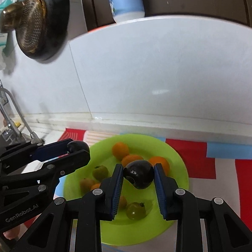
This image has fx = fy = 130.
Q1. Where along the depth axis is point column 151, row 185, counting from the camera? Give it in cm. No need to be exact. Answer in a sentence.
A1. The camera is separated from point column 151, row 185 by 19 centimeters.

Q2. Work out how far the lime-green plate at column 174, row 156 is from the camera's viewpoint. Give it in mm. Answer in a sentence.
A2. In this image, the depth of the lime-green plate at column 174, row 156 is roughly 213 millimeters.

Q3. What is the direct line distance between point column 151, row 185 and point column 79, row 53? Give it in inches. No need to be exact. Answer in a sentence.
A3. The distance from point column 151, row 185 to point column 79, row 53 is 11 inches.

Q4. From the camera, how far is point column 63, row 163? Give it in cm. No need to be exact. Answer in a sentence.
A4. The camera is separated from point column 63, row 163 by 11 centimeters.

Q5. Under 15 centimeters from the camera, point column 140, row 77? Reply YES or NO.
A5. NO

